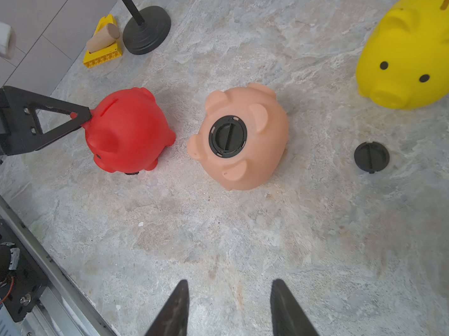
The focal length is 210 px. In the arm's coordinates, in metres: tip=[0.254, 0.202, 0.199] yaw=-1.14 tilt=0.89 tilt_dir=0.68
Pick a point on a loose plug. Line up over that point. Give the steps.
Loose plug: pixel (372, 157)
Spot straight below the gripper: (274, 272)
Offset right in the image ≈ 0.129 m
Offset up in the image ≈ 0.123 m
Image right, in the arm's axes = (cos(yaw), sin(yaw)) = (cos(-1.14), sin(-1.14)) = (0.418, -0.909)
Image up, in the arm's axes = (-sin(yaw), cos(yaw)) = (0.909, 0.418)
Move = offset right × image right + offset up × image up = 0.129 × (0.418, -0.909) + 0.123 × (0.909, 0.418) = (0.166, -0.066) m
New position = tip + move = (0.254, 0.202) + (0.166, -0.066) = (0.420, 0.136) m
Length of the move = √(0.166² + (-0.066)²) = 0.179 m
Already lined up (within 0.02 m)? 0.179 ≥ 0.02, so no
